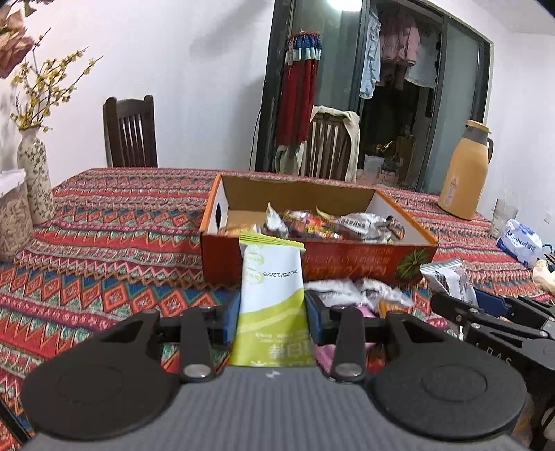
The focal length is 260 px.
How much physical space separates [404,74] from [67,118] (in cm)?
339.0

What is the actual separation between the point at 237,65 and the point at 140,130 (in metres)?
1.06

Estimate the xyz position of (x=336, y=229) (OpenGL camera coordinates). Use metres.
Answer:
(0.092, 0.003, -0.374)

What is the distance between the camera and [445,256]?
1.426 ft

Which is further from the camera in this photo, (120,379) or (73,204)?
(73,204)

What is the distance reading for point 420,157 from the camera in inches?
127.62

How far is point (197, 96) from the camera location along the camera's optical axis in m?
1.68

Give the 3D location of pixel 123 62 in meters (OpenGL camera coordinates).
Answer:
(-0.580, 0.651, -0.713)

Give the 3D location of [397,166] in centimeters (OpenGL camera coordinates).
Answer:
(193.3, 102.3, -365.5)

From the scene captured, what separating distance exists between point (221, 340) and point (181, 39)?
1826 millimetres

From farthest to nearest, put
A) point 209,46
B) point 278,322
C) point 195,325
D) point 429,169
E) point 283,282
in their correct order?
point 429,169 → point 209,46 → point 283,282 → point 278,322 → point 195,325

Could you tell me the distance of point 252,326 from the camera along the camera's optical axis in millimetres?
125

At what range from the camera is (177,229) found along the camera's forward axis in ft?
1.35

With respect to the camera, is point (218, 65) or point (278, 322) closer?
point (278, 322)

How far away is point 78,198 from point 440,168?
112.44 inches

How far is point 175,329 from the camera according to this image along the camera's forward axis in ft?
0.30

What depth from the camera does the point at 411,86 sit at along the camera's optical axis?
3116mm

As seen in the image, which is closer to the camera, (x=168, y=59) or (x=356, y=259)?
(x=356, y=259)

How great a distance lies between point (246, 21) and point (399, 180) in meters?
3.14

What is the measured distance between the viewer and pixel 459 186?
25.23 inches

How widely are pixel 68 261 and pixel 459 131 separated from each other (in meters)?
3.02

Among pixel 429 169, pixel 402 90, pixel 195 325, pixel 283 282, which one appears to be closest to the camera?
pixel 195 325

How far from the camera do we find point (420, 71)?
87.38 inches
